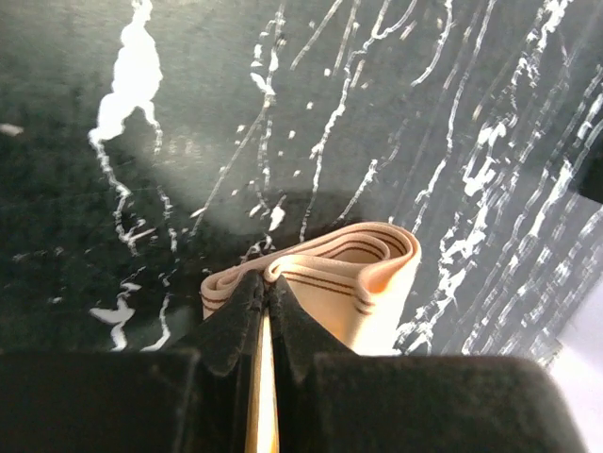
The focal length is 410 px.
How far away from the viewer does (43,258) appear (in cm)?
10.0

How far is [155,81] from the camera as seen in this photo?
9.7 cm

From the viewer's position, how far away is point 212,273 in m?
0.140

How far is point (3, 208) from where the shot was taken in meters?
0.088

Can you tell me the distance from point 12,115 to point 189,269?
6.8 cm

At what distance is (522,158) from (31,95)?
0.254m

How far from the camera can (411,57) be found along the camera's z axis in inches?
5.84

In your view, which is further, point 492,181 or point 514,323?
point 514,323

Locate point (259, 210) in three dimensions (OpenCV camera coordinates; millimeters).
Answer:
(-15, -5, 139)

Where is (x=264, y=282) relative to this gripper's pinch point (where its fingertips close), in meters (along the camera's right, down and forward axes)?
(0.001, 0.000, -0.011)

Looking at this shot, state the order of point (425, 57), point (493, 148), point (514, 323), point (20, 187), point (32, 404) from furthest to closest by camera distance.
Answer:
point (514, 323), point (493, 148), point (425, 57), point (20, 187), point (32, 404)

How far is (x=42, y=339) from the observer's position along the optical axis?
111mm

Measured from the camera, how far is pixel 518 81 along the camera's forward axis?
0.203 metres

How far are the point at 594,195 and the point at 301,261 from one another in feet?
1.019

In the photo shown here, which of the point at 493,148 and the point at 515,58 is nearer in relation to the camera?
the point at 515,58

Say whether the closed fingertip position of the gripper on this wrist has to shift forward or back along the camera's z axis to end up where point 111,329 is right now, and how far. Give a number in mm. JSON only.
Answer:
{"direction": "back", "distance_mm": 24}

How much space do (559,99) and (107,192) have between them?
0.816 ft

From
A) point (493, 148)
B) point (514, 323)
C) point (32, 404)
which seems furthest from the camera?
point (514, 323)

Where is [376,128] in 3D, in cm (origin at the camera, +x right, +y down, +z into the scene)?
(2.8, -3.7, 15.6)

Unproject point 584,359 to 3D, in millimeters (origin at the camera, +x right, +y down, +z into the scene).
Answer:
(486, 228, 729)

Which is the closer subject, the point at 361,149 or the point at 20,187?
the point at 20,187

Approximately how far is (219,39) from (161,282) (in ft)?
0.245

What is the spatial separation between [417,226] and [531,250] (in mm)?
197

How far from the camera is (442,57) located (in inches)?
6.27

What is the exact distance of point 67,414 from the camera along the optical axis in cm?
2.9

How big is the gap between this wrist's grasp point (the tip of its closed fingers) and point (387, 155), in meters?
0.071

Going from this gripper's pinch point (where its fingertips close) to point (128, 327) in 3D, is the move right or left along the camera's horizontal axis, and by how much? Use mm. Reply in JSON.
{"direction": "left", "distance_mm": 43}
